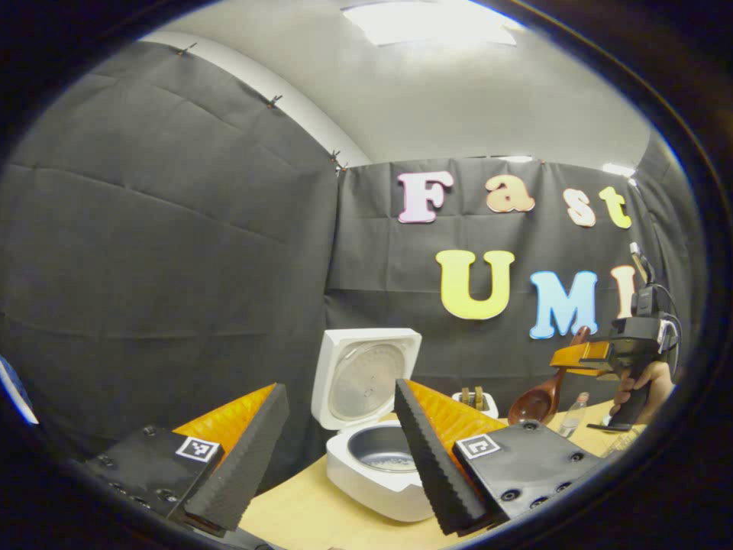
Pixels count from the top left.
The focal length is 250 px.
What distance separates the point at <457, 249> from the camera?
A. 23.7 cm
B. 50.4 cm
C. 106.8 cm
C
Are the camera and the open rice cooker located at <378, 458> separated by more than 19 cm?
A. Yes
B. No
A
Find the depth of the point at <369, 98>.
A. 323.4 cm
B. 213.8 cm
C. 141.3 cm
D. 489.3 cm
B
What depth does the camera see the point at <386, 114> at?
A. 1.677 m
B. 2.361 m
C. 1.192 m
B
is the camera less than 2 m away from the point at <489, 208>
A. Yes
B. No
A
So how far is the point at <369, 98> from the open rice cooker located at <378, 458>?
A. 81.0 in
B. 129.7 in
B
